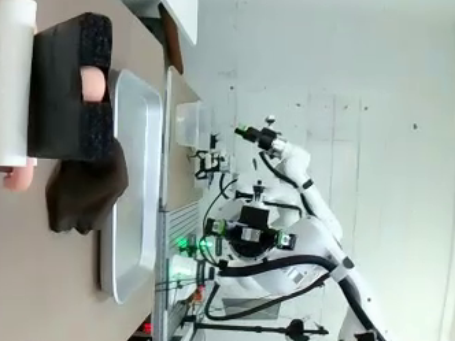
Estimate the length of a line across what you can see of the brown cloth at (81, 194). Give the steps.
Real size ≈ 10.2 cm
Endpoints: (48, 209), (127, 174)
Apparent size = √((127 - 48)² + (209 - 174)²) = 86 px
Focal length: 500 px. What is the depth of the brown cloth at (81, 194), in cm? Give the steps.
Distance = focal length · real size / apparent size = 500 · 10.2 / 86 = 59.3 cm
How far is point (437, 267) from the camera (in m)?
3.279
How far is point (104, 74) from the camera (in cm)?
26.9
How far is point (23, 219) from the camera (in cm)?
49.7
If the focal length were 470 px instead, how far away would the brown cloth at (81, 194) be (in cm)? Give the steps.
Distance = focal length · real size / apparent size = 470 · 10.2 / 86 = 55.7 cm
